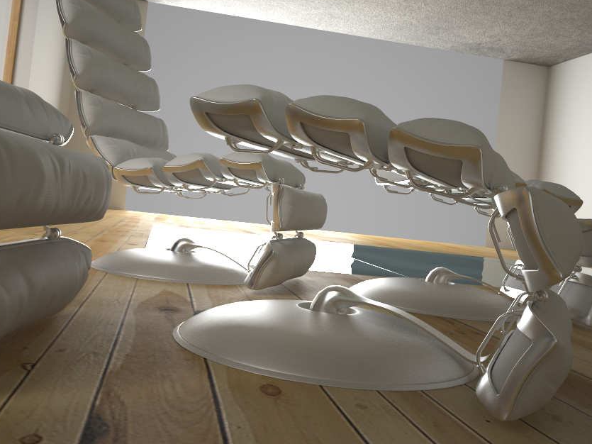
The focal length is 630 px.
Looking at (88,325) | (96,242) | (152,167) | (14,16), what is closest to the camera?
(88,325)

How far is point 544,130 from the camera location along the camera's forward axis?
8.26 m

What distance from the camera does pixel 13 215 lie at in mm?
737

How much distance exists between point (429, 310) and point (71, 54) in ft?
4.10

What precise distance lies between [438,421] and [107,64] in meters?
1.55

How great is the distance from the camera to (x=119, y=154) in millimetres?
1809

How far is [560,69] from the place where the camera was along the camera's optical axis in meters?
8.02

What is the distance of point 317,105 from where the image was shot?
0.89 metres

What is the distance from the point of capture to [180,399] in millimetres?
764

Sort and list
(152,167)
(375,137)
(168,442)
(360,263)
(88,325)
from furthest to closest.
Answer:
(360,263), (152,167), (88,325), (375,137), (168,442)

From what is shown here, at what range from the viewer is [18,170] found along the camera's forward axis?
719mm

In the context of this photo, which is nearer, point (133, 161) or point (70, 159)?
point (70, 159)

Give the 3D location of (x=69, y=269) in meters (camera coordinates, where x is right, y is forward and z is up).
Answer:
(-0.37, 1.03, -0.08)

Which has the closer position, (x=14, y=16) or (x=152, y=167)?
(x=152, y=167)

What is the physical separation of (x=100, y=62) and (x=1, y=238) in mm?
954

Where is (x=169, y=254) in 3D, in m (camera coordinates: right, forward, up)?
(-0.38, 1.91, -0.10)

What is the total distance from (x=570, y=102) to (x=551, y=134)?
49 centimetres

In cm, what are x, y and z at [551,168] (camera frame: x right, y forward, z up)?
(326, 803, 68)

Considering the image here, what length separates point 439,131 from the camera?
0.82 meters

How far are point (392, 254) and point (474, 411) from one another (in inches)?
133

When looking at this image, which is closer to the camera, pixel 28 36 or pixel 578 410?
pixel 578 410

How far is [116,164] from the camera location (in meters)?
1.79

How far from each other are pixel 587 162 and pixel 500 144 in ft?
3.72
